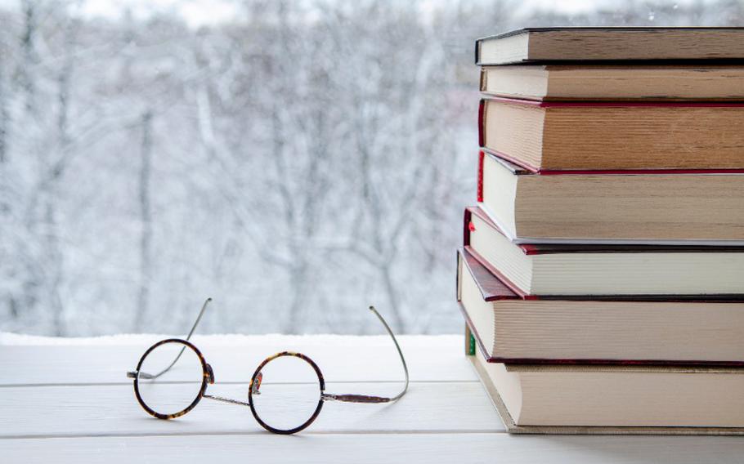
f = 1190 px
- how long is the thing, the eyeglasses at (x=266, y=394)
- 6.6 inches
- Could you tell me how far apart the book spine at (x=480, y=176) and the eyeglasses at (x=266, y=394) really are?
- 7.8 inches
- How much does the tortoiseshell eyeglass frame at (x=257, y=379) measure along its longest side?
- 6.3 inches
